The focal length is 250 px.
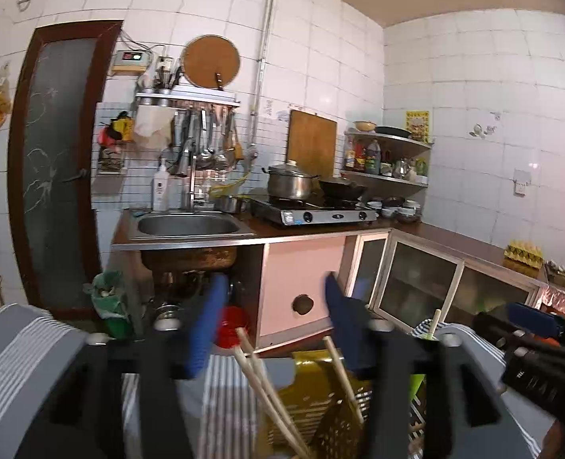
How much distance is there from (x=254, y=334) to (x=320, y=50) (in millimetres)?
1999

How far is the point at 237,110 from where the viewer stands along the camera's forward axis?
4.427ft

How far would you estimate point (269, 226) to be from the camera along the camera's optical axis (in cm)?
118.2

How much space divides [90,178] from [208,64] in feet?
3.080

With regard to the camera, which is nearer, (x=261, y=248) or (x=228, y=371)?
(x=228, y=371)

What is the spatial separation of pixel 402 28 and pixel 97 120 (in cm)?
271.5

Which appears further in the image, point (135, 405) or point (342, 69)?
point (342, 69)

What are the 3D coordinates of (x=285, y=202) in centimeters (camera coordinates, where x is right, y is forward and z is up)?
(1.4, 131.1, 14.3)

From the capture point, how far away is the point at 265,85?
1395 mm

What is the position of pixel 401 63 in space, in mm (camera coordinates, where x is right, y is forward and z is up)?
(1163, 1756, 1563)

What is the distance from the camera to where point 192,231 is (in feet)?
3.419

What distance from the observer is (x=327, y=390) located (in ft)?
0.556

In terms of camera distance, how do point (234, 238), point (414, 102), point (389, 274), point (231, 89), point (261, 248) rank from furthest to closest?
point (414, 102), point (389, 274), point (231, 89), point (261, 248), point (234, 238)

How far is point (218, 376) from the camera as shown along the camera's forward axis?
0.979 feet

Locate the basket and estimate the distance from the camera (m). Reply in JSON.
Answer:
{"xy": [313, 387], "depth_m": 0.166}

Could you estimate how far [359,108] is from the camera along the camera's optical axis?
1870mm

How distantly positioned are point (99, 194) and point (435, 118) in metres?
2.460

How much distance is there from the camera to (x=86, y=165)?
98.3cm
